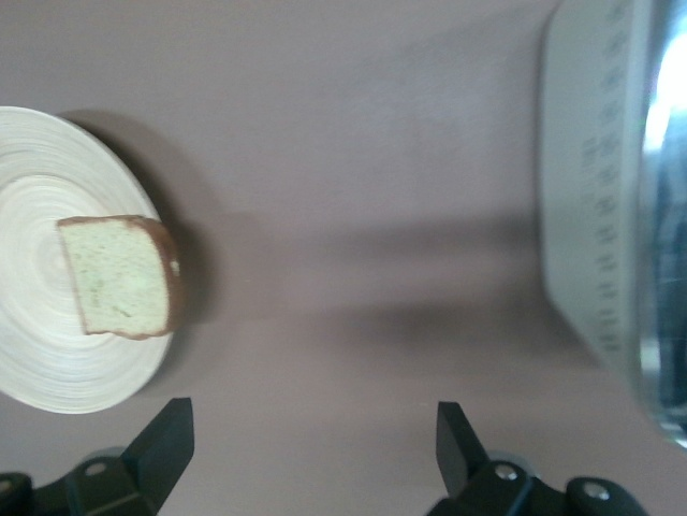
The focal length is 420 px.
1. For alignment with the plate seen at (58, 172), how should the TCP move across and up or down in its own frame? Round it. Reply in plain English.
Move 27 centimetres to the left and 12 centimetres up.
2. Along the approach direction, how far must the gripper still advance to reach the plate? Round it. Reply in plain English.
The plate: 25 centimetres.
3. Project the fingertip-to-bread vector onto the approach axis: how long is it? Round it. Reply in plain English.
Roughly 22 centimetres.
